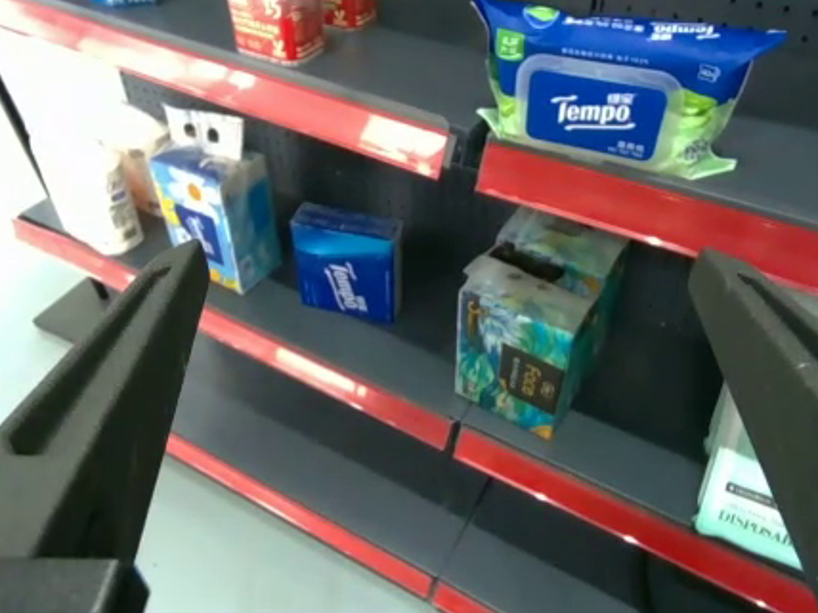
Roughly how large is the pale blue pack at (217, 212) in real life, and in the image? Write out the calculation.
Actual size: about 20.8 cm
Opposite edges: (205, 153), (233, 289)
Apparent size = sqrt((233 - 205)^2 + (289 - 153)^2) = 139 px
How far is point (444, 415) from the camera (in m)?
0.788
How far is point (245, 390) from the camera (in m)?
1.303
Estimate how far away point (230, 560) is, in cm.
122.8
